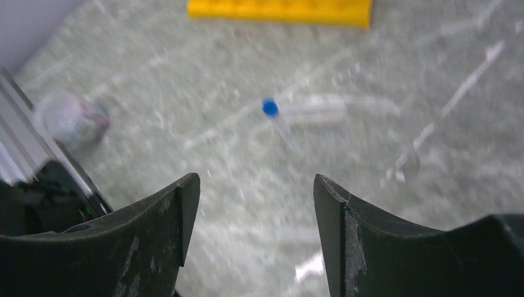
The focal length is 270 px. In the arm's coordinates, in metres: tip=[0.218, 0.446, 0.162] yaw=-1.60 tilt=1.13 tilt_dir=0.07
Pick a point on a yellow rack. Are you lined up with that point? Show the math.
Yellow rack: pixel (348, 12)
Where the gripper would land if lowered vertically: (291, 197)
Offset right in the picture ≈ 0.072 m
Offset up in the picture ≈ 0.204 m
Picture right, in the arm's axes = (cos(yaw), sin(yaw)) = (cos(-1.60), sin(-1.60)) = (-0.029, -1.000)
Picture up, in the arm's axes = (-sin(yaw), cos(yaw)) = (1.000, -0.029)
Move = offset right × picture right + offset up × picture up = 0.072 × (-0.029, -1.000) + 0.204 × (1.000, -0.029) = (0.202, -0.078) m
New position = tip + move = (0.218, 0.446) + (0.202, -0.078) = (0.420, 0.368) m
Distance to move = √(0.202² + (-0.078)²) = 0.217 m
Lined up (within 0.02 m)? 0.217 ≥ 0.02, so no
